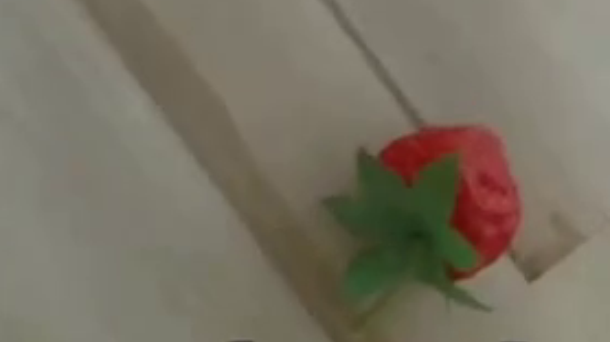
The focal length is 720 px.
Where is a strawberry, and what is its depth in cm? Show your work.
Pixel: (431, 211)
Endpoints: (334, 217), (521, 217)
Apparent span = 521 - 334 = 187 px
Actual span ≈ 3.7 cm
Depth = focal length * actual span / apparent span = 720 * 3.7 / 187 = 14.2 cm
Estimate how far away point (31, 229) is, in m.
0.153
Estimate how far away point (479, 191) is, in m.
0.132
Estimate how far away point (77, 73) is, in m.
0.154
